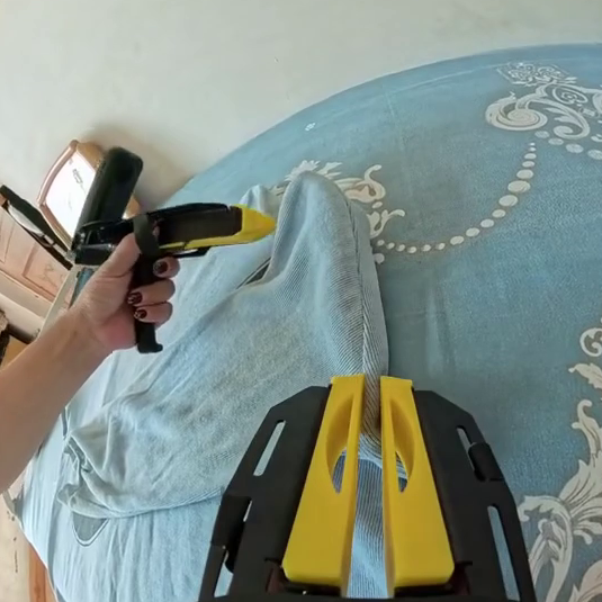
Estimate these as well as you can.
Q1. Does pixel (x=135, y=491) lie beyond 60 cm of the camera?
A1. No.

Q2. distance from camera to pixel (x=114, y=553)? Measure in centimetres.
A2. Roughly 28.2 cm.

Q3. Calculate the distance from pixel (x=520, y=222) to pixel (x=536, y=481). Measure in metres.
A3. Roughly 0.206 m.

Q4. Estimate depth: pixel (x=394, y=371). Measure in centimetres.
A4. Roughly 21.1 cm.

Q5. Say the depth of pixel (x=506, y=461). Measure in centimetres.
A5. Roughly 13.3 cm.

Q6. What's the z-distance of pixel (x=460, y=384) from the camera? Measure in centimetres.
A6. Roughly 17.7 cm.

